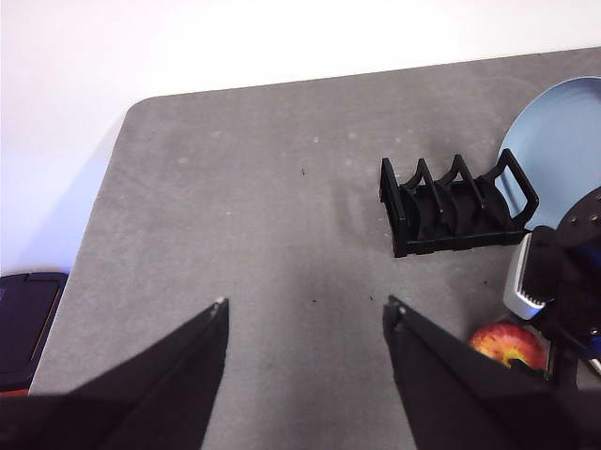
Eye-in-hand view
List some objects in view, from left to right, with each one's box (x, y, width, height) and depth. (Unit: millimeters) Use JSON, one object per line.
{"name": "black case", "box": [0, 273, 68, 118], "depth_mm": 1238}
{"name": "black dish rack", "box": [379, 149, 160, 108], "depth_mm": 595}
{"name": "red apple", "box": [470, 322, 77, 47], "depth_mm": 420}
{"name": "light blue plate", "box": [496, 77, 105, 153], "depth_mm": 576}

